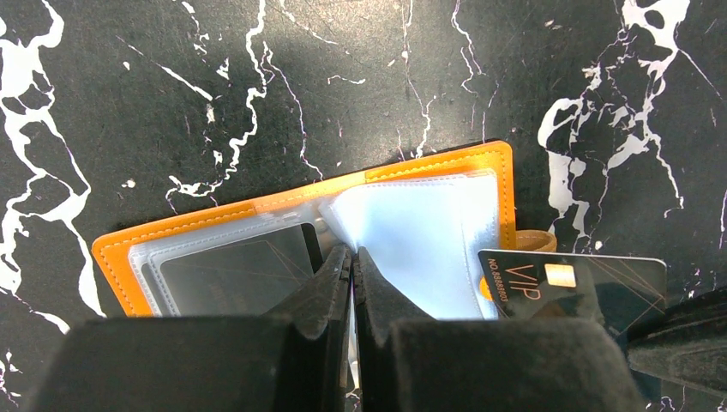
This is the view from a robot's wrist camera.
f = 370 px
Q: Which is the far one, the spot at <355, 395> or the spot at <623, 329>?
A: the spot at <355, 395>
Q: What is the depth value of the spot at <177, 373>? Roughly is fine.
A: approx. 30 millimeters
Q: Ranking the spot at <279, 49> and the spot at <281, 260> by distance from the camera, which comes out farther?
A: the spot at <281, 260>
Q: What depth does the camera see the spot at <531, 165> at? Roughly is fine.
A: approx. 152 millimeters
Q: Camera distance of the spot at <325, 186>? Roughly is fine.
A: approx. 140 millimeters
